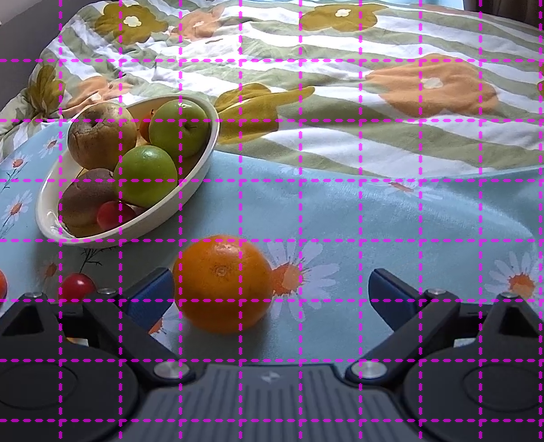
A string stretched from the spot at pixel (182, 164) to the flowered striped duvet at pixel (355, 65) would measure 58.6 centimetres.
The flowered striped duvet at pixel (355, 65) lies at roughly 70.4 centimetres from the camera.
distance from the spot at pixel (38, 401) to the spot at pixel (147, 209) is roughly 21.9 centimetres
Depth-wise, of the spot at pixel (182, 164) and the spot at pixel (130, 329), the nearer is the spot at pixel (130, 329).
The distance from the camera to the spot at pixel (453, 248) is 19.5 centimetres.
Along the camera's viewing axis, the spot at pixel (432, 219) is 21.3 centimetres out.
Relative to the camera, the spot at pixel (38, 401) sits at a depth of 4.2 centimetres.
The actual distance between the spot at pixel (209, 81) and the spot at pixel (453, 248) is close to 78.1 centimetres.
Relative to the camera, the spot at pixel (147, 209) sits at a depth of 25.0 centimetres.
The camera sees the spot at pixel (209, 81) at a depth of 81.5 centimetres.
